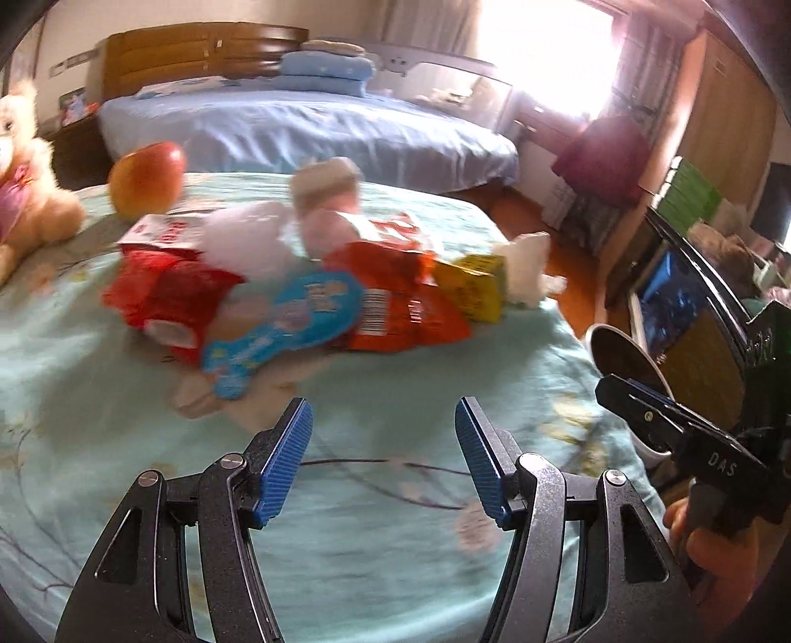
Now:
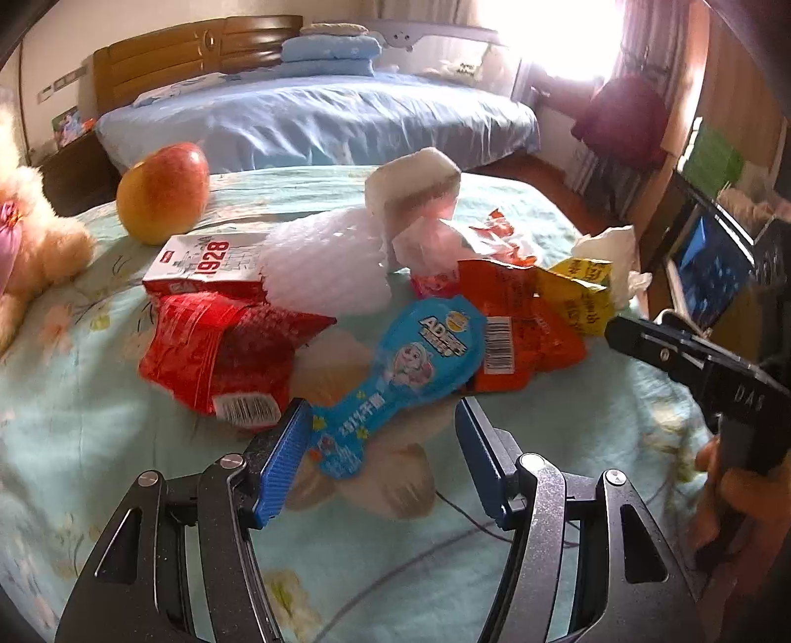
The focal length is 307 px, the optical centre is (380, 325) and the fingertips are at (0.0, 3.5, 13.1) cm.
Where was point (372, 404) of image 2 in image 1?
[261, 343]
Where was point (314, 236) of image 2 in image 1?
[240, 217]
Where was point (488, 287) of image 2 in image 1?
[370, 265]
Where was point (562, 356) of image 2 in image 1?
[440, 332]
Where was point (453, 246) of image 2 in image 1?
[345, 232]
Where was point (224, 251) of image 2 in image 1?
[183, 228]
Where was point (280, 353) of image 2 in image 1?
[203, 299]
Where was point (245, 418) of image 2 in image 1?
[168, 338]
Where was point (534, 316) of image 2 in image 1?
[416, 294]
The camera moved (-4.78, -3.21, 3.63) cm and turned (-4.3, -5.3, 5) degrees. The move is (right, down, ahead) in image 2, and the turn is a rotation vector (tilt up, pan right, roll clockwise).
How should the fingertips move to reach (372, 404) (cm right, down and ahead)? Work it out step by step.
In image 1: (261, 343)
Lens distortion: too large to triangulate
Depth: about 13.2 cm
Right of the camera = (x - centre x) * depth / focal length = (372 - 380) * 13.2 / 307 = -0.3 cm
Down from the camera = (y - centre y) * depth / focal length = (404 - 325) * 13.2 / 307 = 3.4 cm
Offset = (right, down, depth) - fingertips = (-0.3, 3.4, 13.2) - (0.0, 3.5, 13.1) = (-0.3, -0.1, 0.1) cm
Is that point where the fingertips would close? yes
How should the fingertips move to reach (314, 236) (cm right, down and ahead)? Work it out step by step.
In image 1: (240, 217)
Lens distortion: too large to triangulate
Depth: about 13.4 cm
Right of the camera: about -3.0 cm
Down from the camera: about -4.1 cm
Offset = (right, down, depth) - fingertips = (-3.0, -4.1, 13.4) - (0.0, 3.5, 13.1) = (-3.0, -7.6, 0.3) cm
Is that point where the fingertips would close? no
